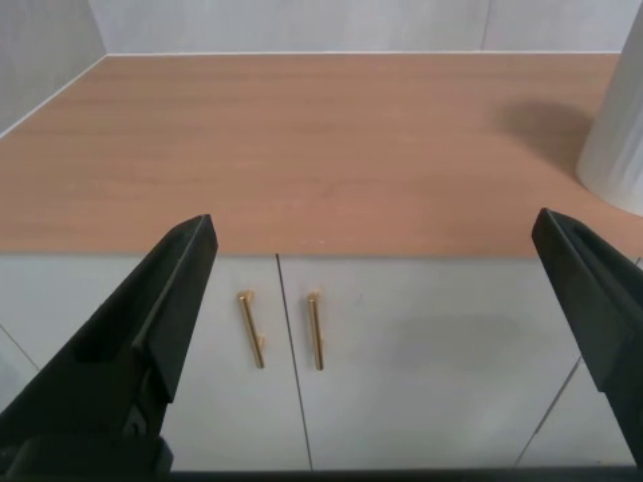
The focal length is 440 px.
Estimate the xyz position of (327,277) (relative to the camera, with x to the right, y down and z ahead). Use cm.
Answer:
(0.6, 4.2, 49.9)

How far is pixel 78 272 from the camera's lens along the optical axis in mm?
518

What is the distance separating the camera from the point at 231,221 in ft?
1.596

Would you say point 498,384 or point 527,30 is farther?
point 527,30

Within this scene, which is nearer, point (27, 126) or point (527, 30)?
point (27, 126)

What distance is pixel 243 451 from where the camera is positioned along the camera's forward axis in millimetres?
929

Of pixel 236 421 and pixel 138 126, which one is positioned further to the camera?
pixel 236 421

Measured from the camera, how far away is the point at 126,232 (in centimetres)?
48.4

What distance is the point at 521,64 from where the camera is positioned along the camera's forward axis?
835 millimetres

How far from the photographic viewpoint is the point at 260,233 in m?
0.470

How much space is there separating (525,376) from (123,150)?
26.06 inches

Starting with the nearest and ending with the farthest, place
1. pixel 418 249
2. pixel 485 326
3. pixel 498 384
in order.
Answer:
pixel 418 249 < pixel 485 326 < pixel 498 384

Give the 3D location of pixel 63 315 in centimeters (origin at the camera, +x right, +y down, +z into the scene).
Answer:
(-33.8, 9.8, 58.8)

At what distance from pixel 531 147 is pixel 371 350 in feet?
1.155

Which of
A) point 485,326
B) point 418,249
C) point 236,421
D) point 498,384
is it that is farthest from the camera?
point 236,421

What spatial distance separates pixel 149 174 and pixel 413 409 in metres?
0.548

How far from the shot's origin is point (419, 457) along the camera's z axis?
2.945 ft

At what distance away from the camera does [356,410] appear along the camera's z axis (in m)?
0.750

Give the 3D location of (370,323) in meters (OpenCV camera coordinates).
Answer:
(0.062, 0.105, 0.557)

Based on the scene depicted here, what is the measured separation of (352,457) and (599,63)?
942 mm

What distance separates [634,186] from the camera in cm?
45.2

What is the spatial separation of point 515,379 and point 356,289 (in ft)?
1.042

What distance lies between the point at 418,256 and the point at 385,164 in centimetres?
16.3
